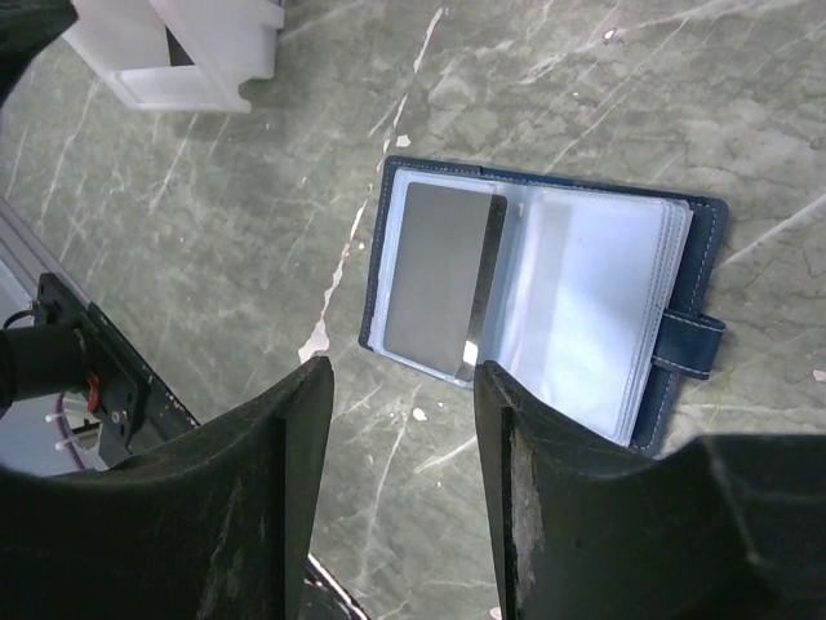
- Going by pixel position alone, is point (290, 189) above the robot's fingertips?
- Yes.
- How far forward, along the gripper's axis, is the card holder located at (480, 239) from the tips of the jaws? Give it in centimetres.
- 8 centimetres.
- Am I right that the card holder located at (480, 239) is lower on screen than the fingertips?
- No.
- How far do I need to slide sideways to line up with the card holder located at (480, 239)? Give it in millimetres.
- Right by 28 millimetres.
